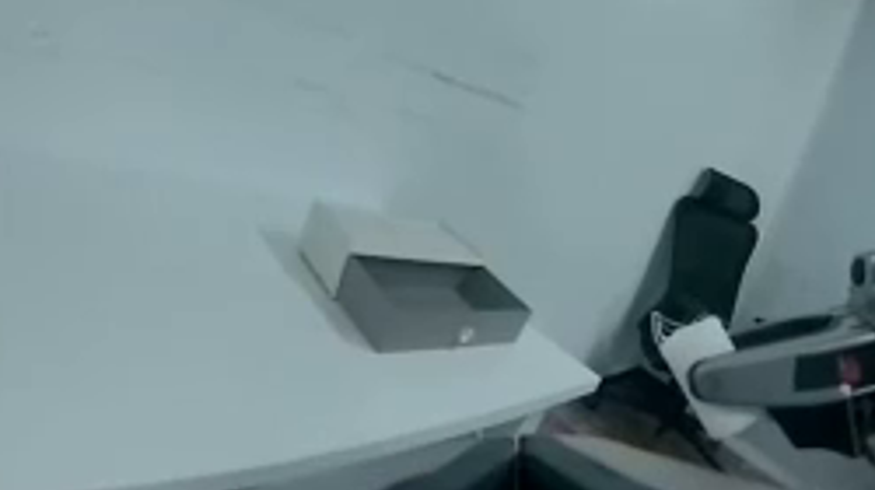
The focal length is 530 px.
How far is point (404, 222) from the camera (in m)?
0.795
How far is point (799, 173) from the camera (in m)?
2.276
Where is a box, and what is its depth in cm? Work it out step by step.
Position in the image: (404, 278)
Endpoints: (310, 268), (527, 308)
Span in pixels = √((527 - 310)² + (308 - 268)²) = 221 px
True span ≈ 29.3 cm
Distance = focal length · true span / span in pixels = 530 · 29.3 / 221 = 70.3 cm
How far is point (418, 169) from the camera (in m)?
1.086
